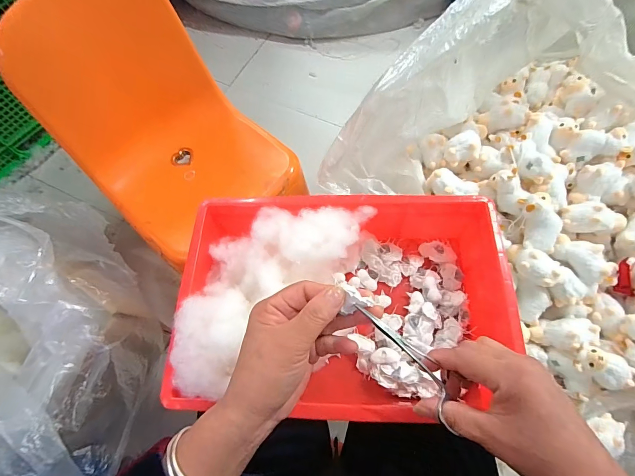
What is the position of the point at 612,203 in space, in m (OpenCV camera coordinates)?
(0.686, -0.079, 0.787)

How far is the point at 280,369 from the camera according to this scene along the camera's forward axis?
0.812 ft

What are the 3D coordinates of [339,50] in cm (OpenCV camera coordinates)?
(8.4, -70.1, 126.5)

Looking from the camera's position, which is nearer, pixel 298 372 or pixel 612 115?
pixel 298 372

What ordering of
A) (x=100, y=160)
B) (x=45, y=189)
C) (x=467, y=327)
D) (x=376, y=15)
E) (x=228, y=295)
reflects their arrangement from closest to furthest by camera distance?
(x=228, y=295) < (x=467, y=327) < (x=100, y=160) < (x=45, y=189) < (x=376, y=15)

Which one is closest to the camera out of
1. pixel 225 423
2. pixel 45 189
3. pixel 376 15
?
pixel 225 423

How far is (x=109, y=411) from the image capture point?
559 mm

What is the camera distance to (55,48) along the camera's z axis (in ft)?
1.700

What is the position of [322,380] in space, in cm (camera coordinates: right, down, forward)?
(0.6, 17.9, 42.6)

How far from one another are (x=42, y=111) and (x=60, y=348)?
38.0cm

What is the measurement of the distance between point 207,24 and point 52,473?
57.75 inches

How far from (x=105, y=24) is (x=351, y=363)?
65.1 centimetres

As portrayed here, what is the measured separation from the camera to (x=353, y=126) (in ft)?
2.110

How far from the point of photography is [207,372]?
341mm

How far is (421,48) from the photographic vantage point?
59.5 centimetres

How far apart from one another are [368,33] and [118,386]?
53.45 inches

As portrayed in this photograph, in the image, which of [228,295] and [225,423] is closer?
[225,423]

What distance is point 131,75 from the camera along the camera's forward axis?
2.049 feet

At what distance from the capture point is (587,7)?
61.8 centimetres

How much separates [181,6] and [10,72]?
1.079 metres

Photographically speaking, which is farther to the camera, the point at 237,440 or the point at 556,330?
the point at 556,330

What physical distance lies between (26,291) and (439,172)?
84.7 centimetres

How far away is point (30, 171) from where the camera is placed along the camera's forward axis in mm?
1048
